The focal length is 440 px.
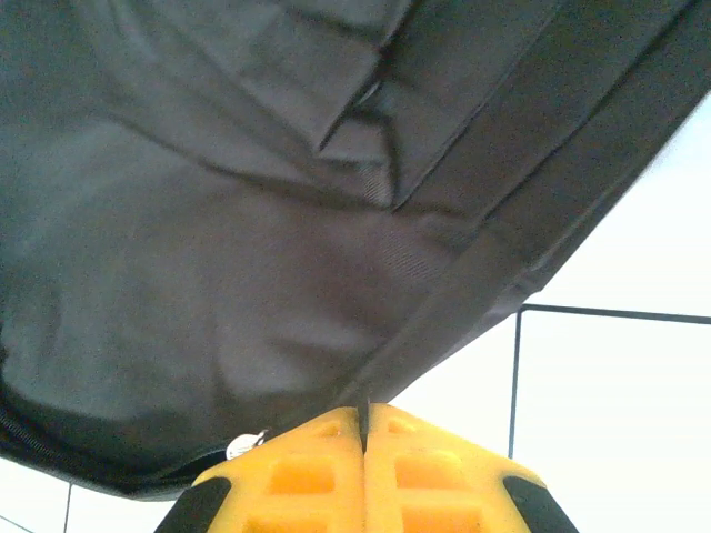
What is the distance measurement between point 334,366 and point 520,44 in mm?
155

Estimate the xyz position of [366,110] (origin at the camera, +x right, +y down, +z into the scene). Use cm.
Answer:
(0.5, -7.0, 19.2)

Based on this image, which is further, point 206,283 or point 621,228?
point 206,283

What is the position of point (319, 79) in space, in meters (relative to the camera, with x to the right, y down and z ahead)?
(-0.016, -0.086, 0.195)

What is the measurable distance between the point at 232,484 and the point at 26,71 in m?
0.282

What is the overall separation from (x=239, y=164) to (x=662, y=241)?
7.43 inches

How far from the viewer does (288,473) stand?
2.80 inches

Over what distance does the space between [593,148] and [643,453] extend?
4.83 inches

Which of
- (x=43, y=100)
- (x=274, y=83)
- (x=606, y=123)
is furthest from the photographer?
(x=43, y=100)

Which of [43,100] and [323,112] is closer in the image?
[323,112]

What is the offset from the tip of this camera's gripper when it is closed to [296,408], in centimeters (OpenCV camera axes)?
(-3.0, 3.0, 11.5)

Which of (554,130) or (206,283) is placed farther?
(206,283)

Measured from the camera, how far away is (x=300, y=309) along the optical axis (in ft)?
0.670

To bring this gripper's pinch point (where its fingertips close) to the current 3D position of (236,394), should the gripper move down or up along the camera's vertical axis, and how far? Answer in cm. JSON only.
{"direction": "down", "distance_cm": 2.7}

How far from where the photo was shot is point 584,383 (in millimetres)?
184

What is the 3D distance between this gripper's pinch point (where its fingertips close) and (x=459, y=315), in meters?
0.099

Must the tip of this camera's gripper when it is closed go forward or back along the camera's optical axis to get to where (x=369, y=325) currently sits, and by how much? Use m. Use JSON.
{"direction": "forward", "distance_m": 0.102}

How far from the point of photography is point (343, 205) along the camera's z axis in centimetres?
19.9

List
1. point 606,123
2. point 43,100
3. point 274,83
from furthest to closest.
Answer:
point 43,100, point 274,83, point 606,123

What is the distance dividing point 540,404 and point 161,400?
0.189 m

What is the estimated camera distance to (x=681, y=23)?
0.160 meters

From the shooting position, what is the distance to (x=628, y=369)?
0.178 m

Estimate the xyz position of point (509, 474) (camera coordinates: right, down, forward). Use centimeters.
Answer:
(2.2, 2.9, 6.3)

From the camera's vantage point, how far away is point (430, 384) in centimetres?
21.2

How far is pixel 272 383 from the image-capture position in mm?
210

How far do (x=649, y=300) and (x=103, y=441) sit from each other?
0.284m

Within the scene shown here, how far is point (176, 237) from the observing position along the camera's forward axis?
22.5cm
